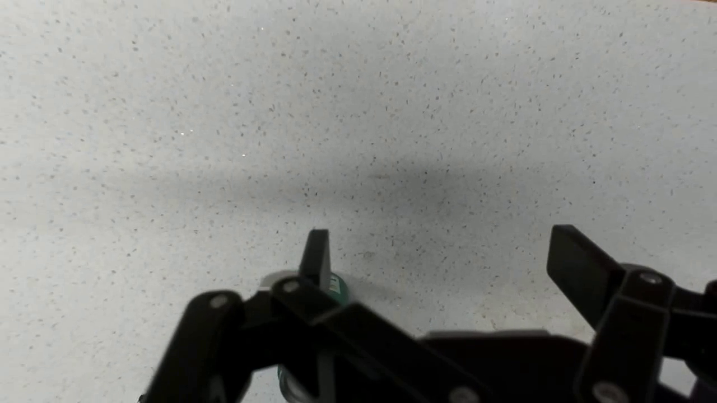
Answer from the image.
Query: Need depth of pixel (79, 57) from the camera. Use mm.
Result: 282 mm
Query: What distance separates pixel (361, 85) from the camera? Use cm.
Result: 31.2 cm
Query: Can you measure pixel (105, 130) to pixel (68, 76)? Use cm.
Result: 4.1 cm
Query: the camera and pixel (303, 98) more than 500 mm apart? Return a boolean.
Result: False
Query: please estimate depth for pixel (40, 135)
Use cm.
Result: 29.5 cm
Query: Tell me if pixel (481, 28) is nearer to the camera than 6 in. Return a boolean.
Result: False
